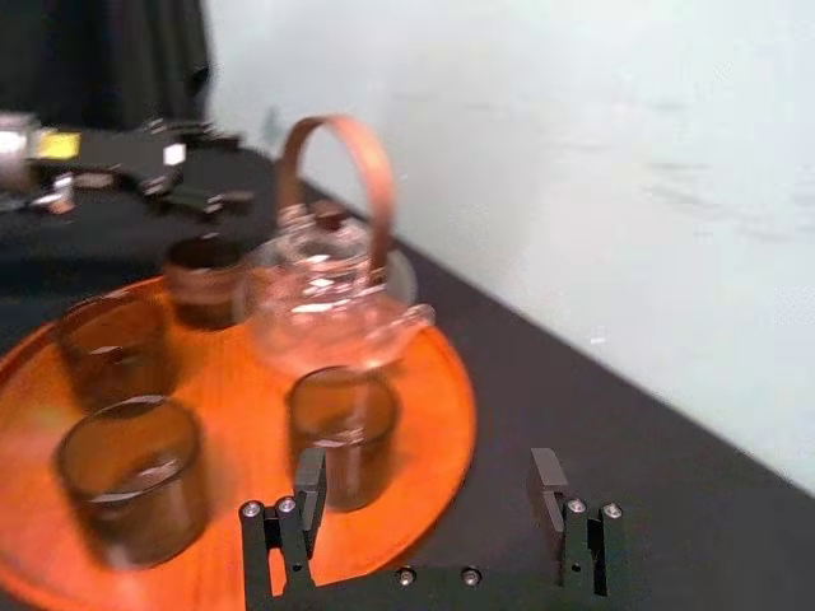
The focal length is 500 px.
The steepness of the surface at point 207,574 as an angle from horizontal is 1 degree.
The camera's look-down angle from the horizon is 32 degrees.
